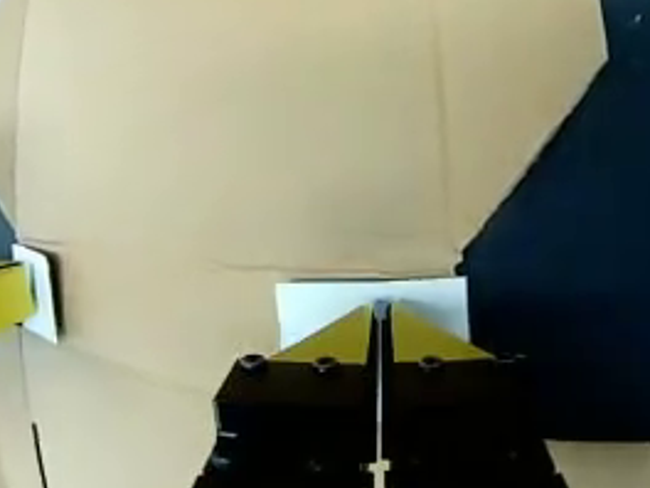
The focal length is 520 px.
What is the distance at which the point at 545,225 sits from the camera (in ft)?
0.325

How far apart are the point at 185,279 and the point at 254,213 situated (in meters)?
0.033

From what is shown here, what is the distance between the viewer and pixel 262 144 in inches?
5.17

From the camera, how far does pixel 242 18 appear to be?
0.133 m

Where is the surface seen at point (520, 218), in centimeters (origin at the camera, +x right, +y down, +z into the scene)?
(4.0, -0.4, 10.1)

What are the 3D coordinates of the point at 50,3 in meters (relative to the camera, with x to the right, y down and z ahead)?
(-0.124, -0.096, 0.187)

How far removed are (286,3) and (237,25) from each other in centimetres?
1.7

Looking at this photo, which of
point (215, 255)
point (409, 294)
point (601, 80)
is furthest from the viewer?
point (215, 255)

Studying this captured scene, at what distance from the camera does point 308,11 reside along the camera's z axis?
12.2 centimetres

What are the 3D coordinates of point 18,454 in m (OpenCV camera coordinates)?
(-0.162, 0.120, 0.225)

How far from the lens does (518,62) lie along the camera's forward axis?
9.8cm

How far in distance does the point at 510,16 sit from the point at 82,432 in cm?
20.9

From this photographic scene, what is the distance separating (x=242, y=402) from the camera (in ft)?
0.256

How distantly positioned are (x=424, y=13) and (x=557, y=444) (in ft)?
0.334

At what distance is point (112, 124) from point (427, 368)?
131 mm

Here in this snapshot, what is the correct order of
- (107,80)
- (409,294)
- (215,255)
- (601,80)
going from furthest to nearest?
(107,80) → (215,255) → (409,294) → (601,80)

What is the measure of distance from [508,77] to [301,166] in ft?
0.176

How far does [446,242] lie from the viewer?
109 millimetres

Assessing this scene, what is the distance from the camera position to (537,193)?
0.099 meters

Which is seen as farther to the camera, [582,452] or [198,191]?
[198,191]

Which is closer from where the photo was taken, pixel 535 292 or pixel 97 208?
pixel 535 292

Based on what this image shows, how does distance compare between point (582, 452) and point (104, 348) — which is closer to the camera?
point (582, 452)

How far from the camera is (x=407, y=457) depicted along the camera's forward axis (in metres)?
0.074
